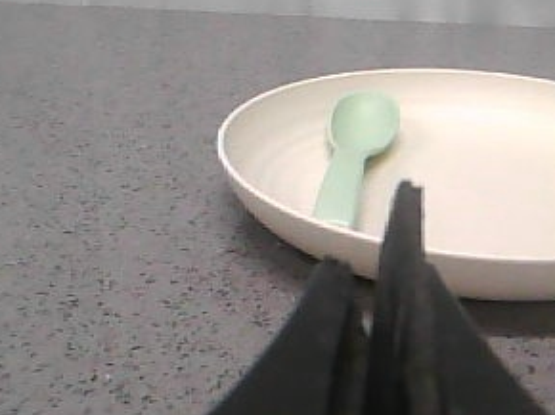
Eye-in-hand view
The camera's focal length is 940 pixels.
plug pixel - No plug in this image.
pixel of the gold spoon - Gold spoon not found.
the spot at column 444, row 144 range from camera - 469 millimetres.
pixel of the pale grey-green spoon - column 355, row 150
